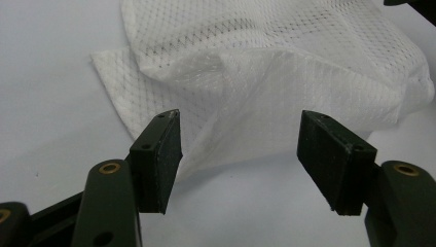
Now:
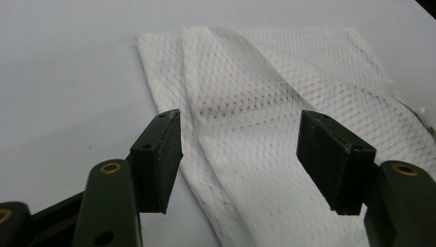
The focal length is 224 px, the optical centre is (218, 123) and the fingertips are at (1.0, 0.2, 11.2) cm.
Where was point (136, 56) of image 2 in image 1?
[95, 76]
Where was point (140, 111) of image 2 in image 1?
[109, 129]
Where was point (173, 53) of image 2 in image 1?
[132, 67]
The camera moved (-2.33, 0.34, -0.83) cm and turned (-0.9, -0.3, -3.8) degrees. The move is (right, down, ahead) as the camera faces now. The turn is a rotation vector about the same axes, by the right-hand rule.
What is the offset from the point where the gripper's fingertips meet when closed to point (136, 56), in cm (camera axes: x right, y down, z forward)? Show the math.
In image 1: (95, 76)
Lens distortion: small
Without the rotation = (95, 76) rotated by (0.9, 0.3, 3.8) degrees = (100, 64)
Parallax in x = 100 - 136 = -36 px
Pixels from centre = 100 - 218 = -118 px
Depth = (focal length * move right - pixels from centre * move ahead) / parallax = (224 * (-2.33) - (-118) * (-0.83)) / (-36) = (-521.92 - 97.94) / (-36) = -619.86 / (-36) = 17.2 cm
Right of the camera = (x - centre x) * depth / focal length = (136 - 218) * 17.2 / 224 = -6.3 cm
Down from the camera = (y - centre y) * depth / focal length = (56 - 123) * 17.2 / 224 = -5.1 cm
From the fingertips = (right, down, depth) - fingertips = (-6.3, -5.1, 17.2) - (1.0, 0.2, 11.2) = (-7.3, -5.3, 6.0) cm
Between the fingers? no
